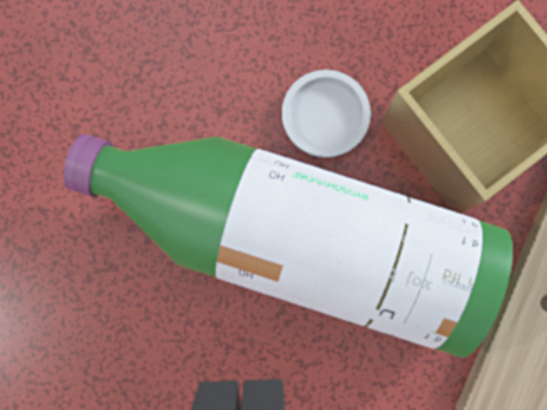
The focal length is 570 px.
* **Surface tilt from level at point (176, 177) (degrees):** 27 deg
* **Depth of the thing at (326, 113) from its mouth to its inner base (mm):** 6 mm
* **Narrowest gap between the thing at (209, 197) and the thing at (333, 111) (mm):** 21 mm
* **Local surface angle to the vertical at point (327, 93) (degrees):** 90 deg
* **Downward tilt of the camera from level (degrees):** 80 deg
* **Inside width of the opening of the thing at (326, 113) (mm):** 42 mm
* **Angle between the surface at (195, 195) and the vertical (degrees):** 86 deg
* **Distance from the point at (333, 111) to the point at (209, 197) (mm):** 111 mm
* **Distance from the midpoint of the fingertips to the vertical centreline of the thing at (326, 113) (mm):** 133 mm
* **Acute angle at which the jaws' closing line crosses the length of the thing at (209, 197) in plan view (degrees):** 20 deg
